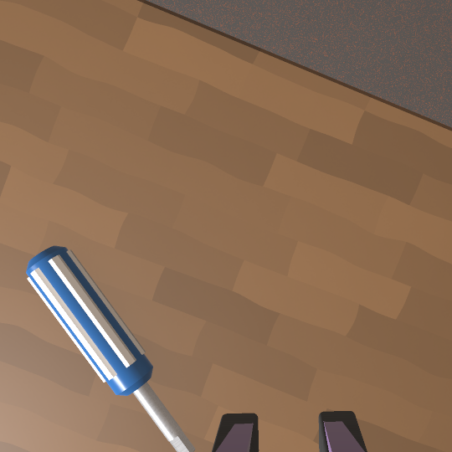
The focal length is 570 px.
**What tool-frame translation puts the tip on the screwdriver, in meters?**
Left: 0.075 m, up: 0.008 m, forward: 0.079 m

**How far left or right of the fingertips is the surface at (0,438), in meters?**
Left: 0.124 m

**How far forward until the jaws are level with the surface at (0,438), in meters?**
About 0.095 m

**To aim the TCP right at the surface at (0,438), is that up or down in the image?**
Down

